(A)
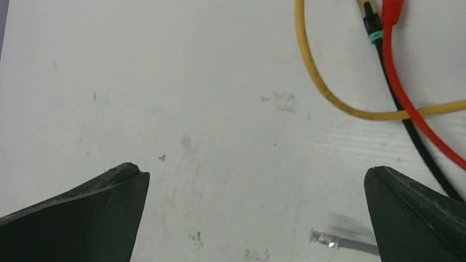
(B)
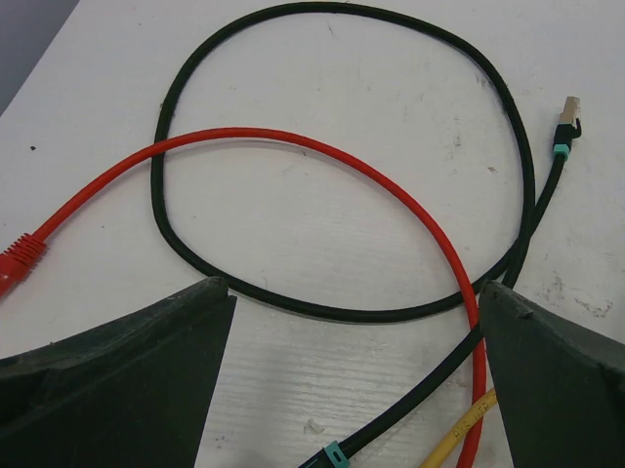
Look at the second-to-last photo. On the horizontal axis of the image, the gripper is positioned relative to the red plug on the left.
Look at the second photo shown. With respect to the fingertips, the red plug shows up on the left side of the frame.
